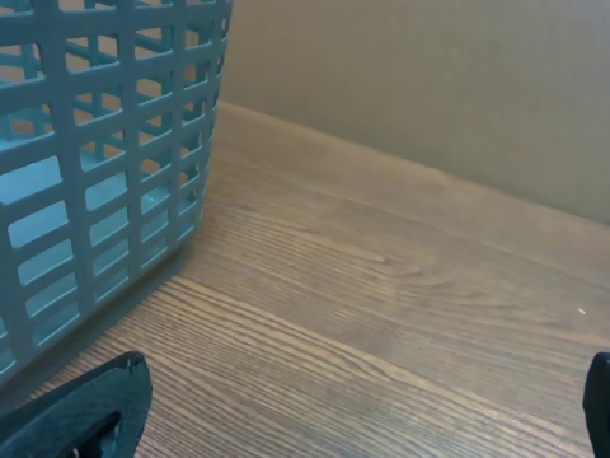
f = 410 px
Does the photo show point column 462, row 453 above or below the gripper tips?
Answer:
below
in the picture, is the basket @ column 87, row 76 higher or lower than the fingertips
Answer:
higher
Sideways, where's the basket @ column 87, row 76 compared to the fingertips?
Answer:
11.5 cm left
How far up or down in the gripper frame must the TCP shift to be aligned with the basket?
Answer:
5.4 cm up
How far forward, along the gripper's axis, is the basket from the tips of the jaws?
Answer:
11.2 cm
